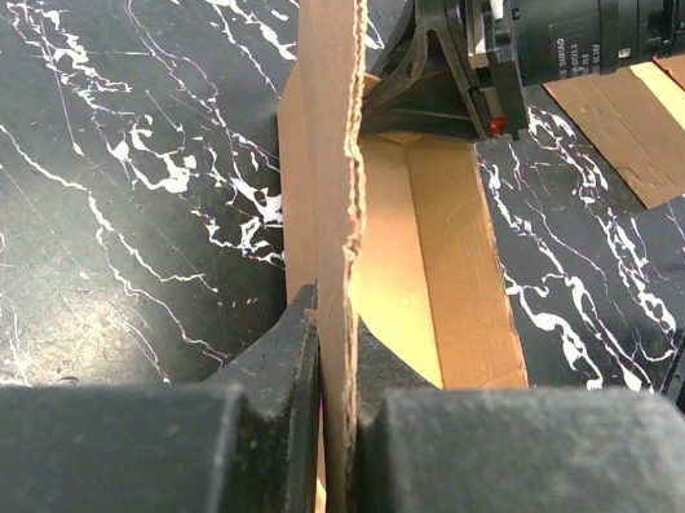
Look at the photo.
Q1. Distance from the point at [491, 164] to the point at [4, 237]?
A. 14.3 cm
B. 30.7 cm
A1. B.

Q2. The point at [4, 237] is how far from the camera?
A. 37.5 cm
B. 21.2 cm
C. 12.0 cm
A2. B.

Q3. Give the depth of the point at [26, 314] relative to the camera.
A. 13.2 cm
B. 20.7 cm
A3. B.

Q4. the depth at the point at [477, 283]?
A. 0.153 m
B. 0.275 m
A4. B.

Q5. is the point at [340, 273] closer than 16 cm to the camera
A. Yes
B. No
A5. A.

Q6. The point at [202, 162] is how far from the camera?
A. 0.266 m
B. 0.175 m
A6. A.

